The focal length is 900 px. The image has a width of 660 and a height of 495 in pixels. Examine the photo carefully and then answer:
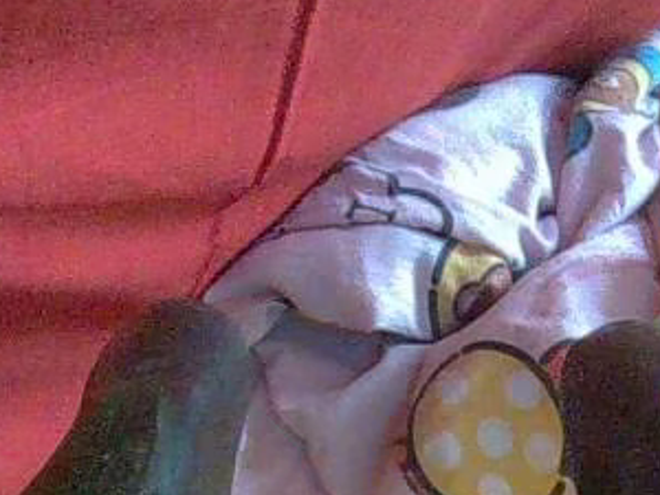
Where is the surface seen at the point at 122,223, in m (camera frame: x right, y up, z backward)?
(-0.055, 0.006, -0.234)

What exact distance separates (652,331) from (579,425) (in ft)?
0.05

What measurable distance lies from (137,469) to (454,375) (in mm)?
288

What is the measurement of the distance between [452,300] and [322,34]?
16.7 cm

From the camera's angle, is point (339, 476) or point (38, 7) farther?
point (339, 476)

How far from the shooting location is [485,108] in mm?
439

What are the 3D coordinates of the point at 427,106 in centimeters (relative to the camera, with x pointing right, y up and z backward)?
(4.5, 6.6, -42.4)

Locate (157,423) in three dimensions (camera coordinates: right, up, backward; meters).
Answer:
(-0.015, -0.015, -0.075)

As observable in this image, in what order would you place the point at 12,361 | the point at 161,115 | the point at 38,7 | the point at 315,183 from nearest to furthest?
the point at 38,7 → the point at 161,115 → the point at 12,361 → the point at 315,183

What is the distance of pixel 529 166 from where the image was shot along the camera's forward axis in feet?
1.40

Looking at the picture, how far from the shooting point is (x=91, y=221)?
21.8 cm

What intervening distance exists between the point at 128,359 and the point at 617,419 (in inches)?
1.97

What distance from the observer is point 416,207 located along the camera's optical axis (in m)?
0.38

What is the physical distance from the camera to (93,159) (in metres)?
0.20

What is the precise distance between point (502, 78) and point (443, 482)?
231mm

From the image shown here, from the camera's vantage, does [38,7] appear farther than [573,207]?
No

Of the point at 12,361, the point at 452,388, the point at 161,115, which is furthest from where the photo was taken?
the point at 452,388

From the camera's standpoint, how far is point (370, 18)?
0.843 ft

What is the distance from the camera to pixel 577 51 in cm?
49.8

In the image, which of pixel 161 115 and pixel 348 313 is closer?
pixel 161 115

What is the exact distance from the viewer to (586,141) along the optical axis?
1.455 ft

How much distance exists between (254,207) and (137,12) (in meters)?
0.15

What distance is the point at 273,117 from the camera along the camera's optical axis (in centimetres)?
25.5
